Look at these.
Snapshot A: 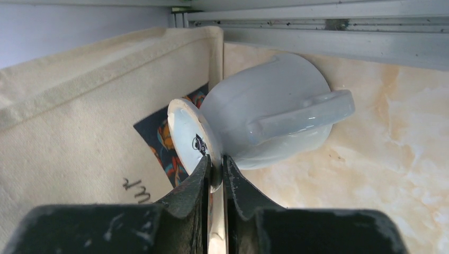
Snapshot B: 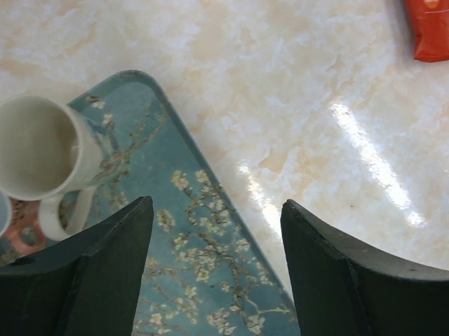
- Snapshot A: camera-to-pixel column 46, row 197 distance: 14 cm
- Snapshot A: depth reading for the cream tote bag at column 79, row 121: 16 cm
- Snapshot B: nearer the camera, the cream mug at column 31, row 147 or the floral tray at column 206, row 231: The cream mug
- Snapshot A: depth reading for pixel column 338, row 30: 17 cm
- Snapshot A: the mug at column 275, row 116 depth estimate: 14 cm
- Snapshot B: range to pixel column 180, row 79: 39 cm
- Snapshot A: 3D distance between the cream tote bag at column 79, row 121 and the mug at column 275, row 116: 14 cm
